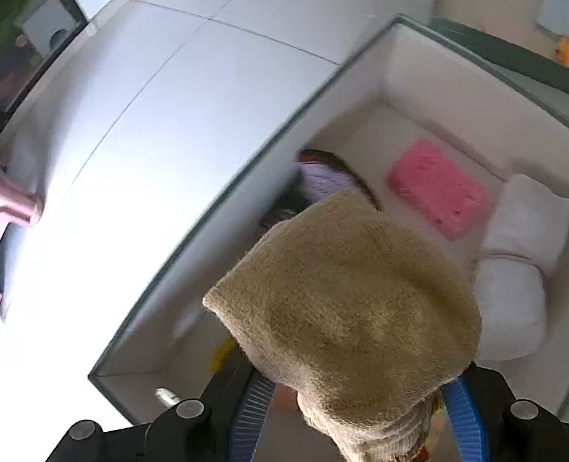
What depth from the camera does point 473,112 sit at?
240 millimetres

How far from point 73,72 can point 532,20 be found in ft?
4.438

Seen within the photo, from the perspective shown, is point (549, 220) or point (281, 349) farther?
point (549, 220)

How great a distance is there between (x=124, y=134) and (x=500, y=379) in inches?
43.25

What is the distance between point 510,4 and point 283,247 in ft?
1.447

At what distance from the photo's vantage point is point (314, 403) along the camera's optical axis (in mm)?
84

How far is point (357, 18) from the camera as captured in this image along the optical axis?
1038mm

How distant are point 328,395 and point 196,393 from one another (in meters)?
0.193

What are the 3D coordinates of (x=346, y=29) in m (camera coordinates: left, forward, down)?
(-0.163, 1.026, -0.610)

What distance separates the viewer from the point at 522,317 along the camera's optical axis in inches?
7.56

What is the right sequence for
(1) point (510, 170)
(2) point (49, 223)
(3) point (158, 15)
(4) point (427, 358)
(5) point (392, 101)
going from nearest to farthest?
(4) point (427, 358)
(1) point (510, 170)
(5) point (392, 101)
(2) point (49, 223)
(3) point (158, 15)

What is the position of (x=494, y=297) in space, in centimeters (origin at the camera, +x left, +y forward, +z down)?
(-12.7, 20.4, 4.1)

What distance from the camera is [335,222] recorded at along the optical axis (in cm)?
9.8

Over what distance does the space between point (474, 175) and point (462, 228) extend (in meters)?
0.055

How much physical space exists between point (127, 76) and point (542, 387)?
4.131ft

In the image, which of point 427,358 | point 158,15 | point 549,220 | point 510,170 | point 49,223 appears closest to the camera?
point 427,358

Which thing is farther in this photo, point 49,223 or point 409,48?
point 49,223

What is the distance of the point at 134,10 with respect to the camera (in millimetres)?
1184

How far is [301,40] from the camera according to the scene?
1.030 metres

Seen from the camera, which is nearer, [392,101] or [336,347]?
[336,347]

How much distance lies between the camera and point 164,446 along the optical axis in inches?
2.58

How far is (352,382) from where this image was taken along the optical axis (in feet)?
0.268

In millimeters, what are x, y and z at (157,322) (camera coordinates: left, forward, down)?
(70, 194, 48)
